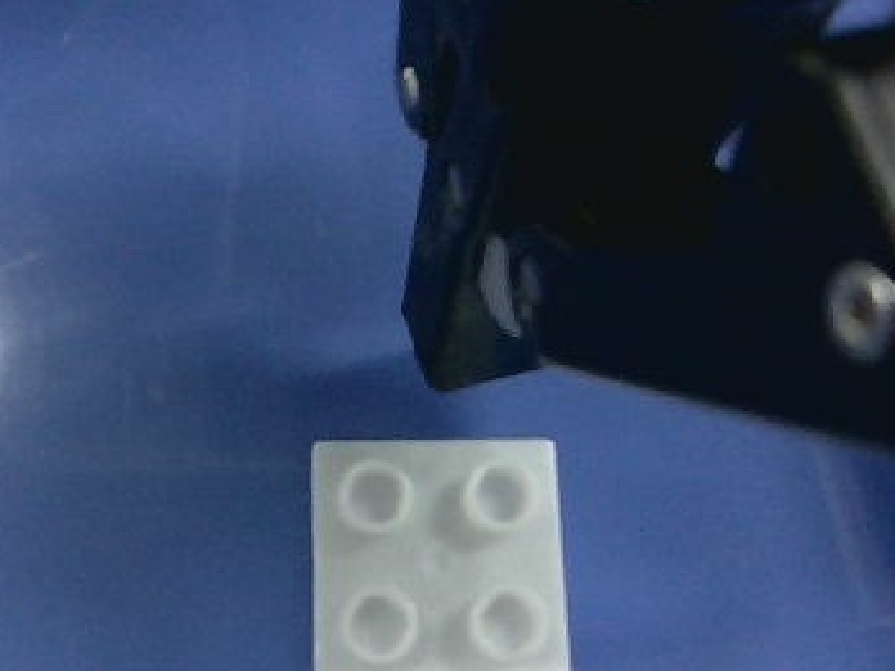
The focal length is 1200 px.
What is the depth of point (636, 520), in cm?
17.5
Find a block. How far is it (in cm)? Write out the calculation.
Position in the image: (441, 597)
Edge pixels: (316, 568), (562, 565)
Span in pixels = √((562 - 316)² + (568 - 565)²) = 246 px
Actual span ≈ 3.2 cm
Distance = focal length · actual span / span in pixels = 1200 · 3.2 / 246 = 15.6 cm
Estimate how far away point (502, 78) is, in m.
0.099
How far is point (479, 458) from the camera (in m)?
0.160
